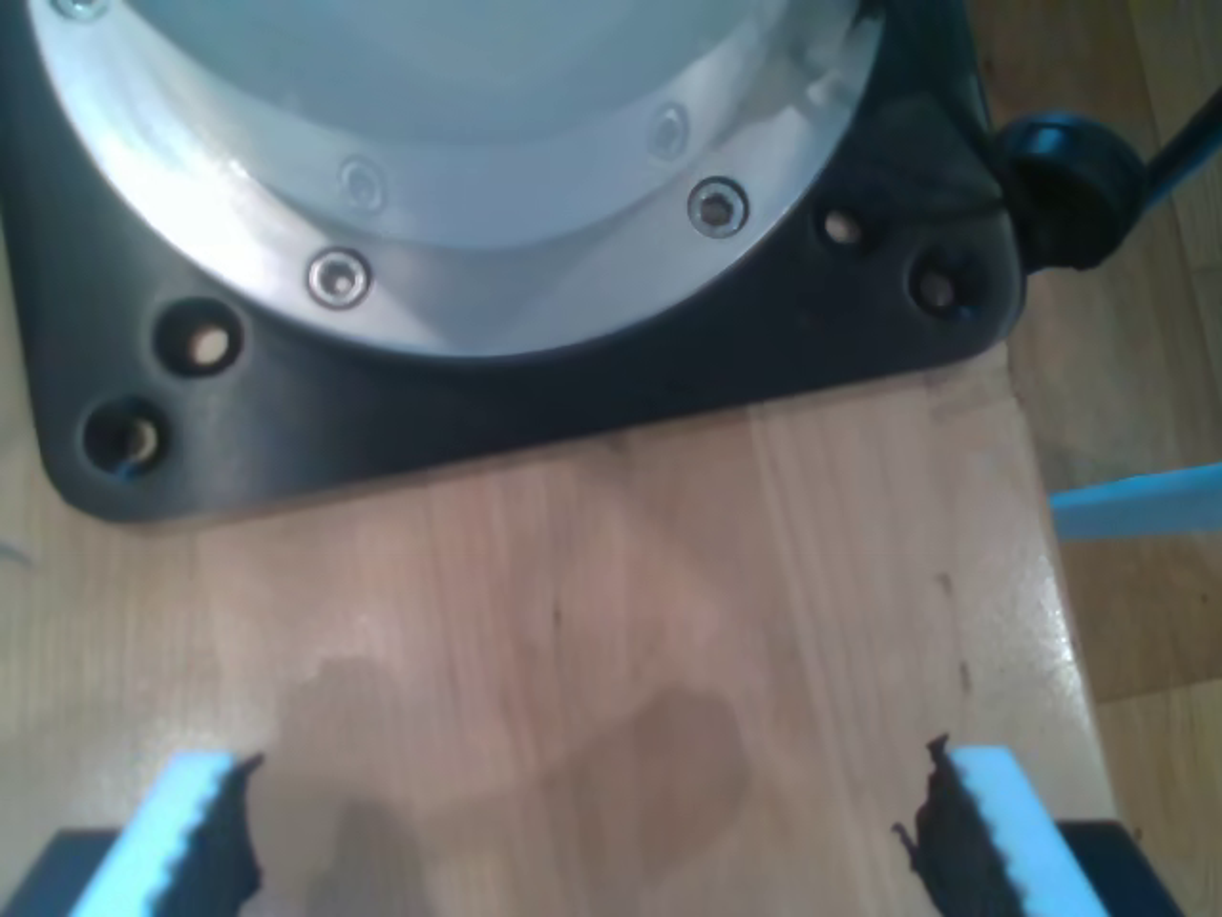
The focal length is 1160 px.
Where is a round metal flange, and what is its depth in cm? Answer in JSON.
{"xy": [476, 155], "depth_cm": 10.2}
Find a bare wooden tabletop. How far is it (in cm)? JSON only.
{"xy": [631, 612], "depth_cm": 17.3}
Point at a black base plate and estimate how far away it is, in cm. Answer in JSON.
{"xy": [571, 381], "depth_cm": 15.8}
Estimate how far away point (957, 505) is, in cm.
17.7
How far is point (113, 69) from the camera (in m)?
0.161
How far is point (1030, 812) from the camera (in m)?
0.112
